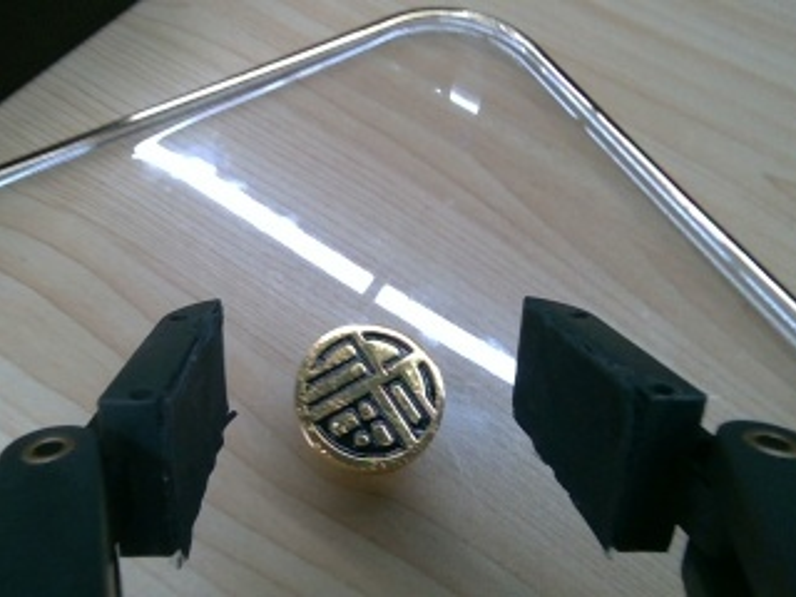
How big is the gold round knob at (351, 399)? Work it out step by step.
Physical size ~ 3.2 cm
Opposite edges: (297, 399), (444, 399)
Size in pixels = 444 - 297 = 147 px
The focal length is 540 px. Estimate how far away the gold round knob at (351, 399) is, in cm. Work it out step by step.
Depth = focal length * physical size / size in pixels = 540 * 3.2 / 147 = 11.8 cm
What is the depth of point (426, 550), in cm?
13.2
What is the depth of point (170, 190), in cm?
17.5
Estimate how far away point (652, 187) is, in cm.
18.1
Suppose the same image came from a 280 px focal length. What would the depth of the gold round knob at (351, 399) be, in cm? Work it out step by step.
Depth = focal length * physical size / size in pixels = 280 * 3.2 / 147 = 6.1 cm
